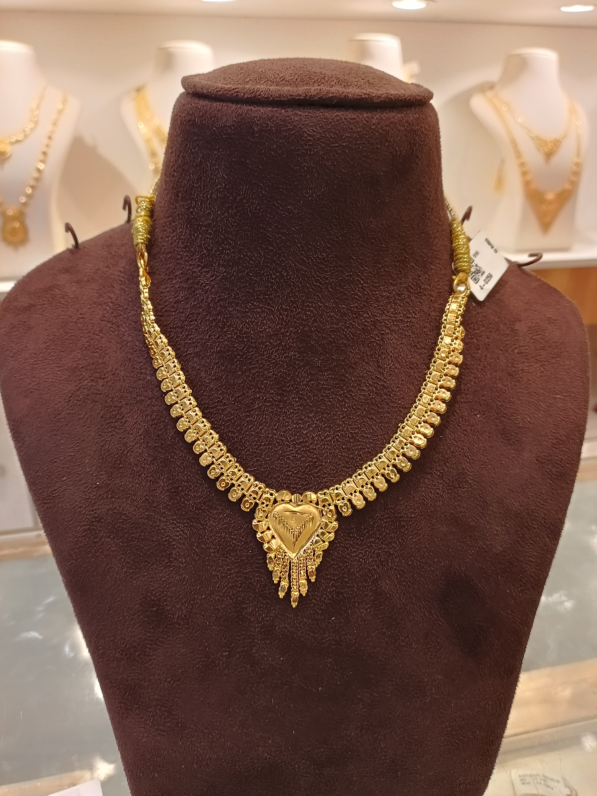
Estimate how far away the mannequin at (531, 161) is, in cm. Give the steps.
Endpoints: (518, 48), (547, 249)
Physical size ≈ 38.0 cm
Size in pixels = √((547 − 518)² + (249 − 48)²) = 203 px
Focal length ≈ 620 px
Distance from the camera = focal length × physical size / size in pixels = 620 × 38.0 / 203 = 116.1 cm
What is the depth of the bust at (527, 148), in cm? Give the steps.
Endpoints: (520, 48), (550, 250)
Physical size ≈ 38.3 cm
Size in pixels = √((550 − 520)² + (250 − 48)²) = 204 px
Distance from the camera = focal length × physical size / size in pixels = 620 × 38.3 / 204 = 116.4 cm
